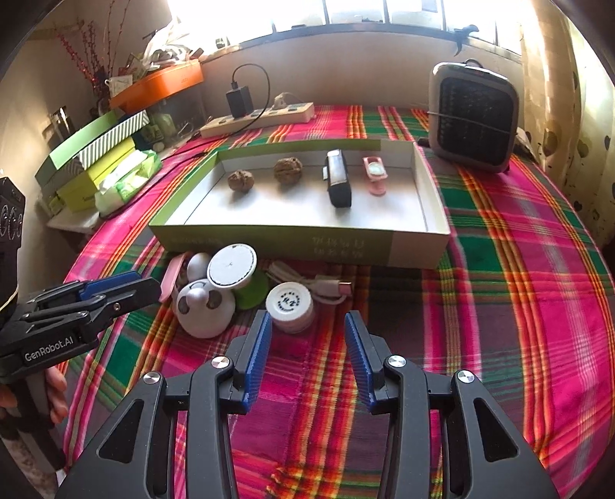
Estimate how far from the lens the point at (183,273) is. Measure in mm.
162 millimetres
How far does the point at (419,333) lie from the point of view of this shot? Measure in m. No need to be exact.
0.13 metres
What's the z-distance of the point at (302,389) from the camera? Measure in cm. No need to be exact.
12 centimetres
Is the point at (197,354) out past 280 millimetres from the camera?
no
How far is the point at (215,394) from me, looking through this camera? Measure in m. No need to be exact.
0.06 metres
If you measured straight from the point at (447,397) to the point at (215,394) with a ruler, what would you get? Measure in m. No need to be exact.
0.08 metres
